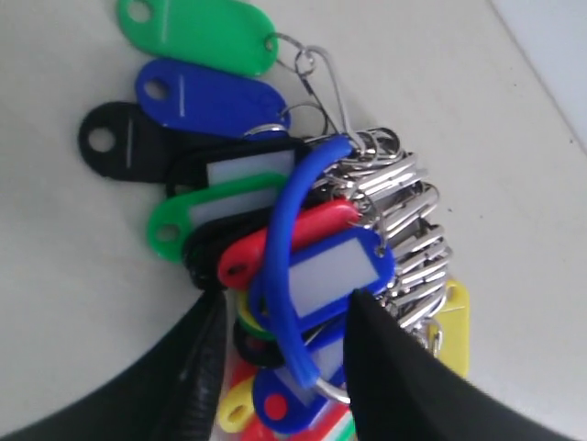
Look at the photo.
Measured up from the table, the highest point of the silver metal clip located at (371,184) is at 0.019 m.
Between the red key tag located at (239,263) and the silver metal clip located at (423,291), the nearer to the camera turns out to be the red key tag.
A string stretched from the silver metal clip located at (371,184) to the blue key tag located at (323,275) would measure 0.035 m.
